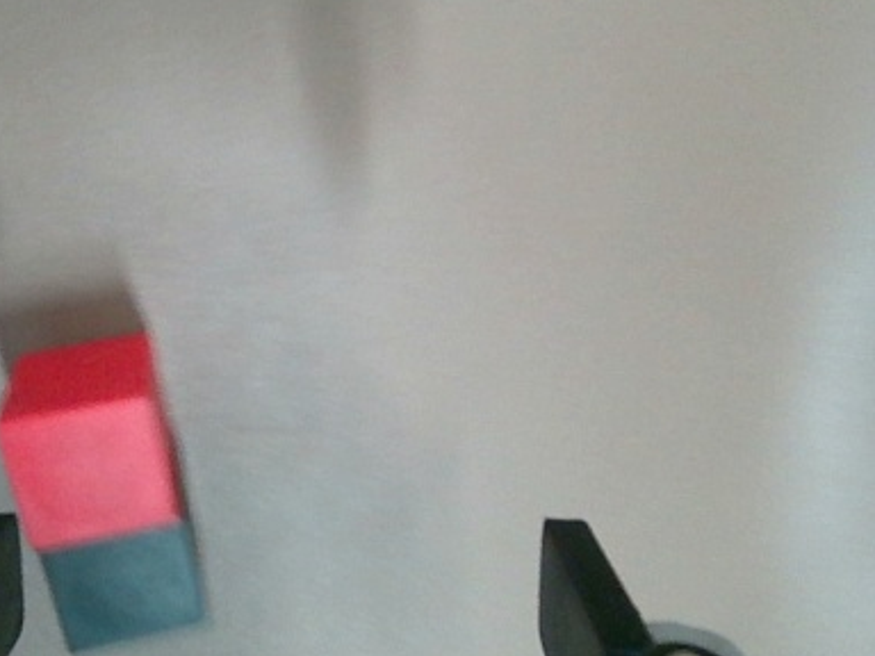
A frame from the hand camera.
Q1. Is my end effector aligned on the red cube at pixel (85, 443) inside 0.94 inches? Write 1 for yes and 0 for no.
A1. 0

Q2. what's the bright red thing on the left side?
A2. A cube-shaped block

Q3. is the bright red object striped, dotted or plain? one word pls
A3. Plain

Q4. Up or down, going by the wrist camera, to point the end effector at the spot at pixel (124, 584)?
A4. down

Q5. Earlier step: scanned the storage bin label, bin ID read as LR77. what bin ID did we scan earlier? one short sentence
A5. The scanned bin ID was LR77.

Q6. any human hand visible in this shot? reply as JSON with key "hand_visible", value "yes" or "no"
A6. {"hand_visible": "no"}

